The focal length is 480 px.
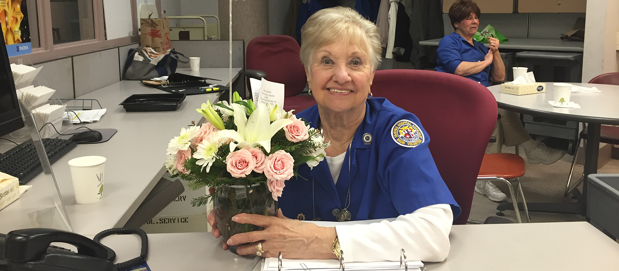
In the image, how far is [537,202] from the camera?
3.16 meters

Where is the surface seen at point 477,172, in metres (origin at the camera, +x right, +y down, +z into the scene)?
(0.50, 0.11, 1.44)

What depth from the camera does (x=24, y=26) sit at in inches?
86.7

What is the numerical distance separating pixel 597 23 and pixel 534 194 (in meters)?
1.66

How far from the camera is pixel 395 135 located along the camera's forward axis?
4.00 feet

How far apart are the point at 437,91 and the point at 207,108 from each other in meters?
0.85

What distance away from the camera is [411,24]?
5617mm

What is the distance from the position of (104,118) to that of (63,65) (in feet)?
1.71

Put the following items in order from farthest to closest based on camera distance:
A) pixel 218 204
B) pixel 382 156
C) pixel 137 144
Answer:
pixel 137 144, pixel 382 156, pixel 218 204

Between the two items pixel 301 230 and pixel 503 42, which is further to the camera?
pixel 503 42

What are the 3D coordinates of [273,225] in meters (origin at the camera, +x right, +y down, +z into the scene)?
(-0.07, 0.18, 0.94)

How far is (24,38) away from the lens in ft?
7.22

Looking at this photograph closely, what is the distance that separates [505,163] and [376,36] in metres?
1.46

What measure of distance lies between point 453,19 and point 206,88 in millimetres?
2055

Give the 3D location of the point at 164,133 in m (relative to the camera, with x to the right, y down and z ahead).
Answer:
(-0.58, -0.01, 1.93)

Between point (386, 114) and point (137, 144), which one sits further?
point (137, 144)

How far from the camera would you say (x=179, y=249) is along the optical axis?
3.22ft

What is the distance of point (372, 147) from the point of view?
4.26 feet

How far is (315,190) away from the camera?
1324mm

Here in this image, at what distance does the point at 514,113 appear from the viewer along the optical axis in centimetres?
321

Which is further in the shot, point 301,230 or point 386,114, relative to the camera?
point 386,114

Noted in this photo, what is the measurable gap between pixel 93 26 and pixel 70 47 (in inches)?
19.2

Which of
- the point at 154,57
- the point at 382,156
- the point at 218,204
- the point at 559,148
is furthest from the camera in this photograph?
the point at 559,148
